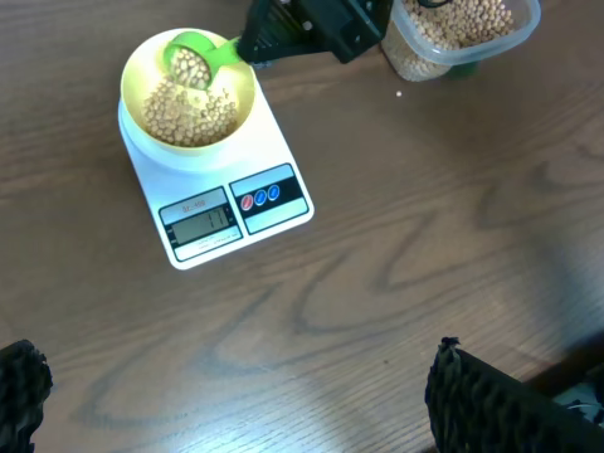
Give the distance from the end effector fingertips to the bowl at column 139, row 93.
33.3 cm
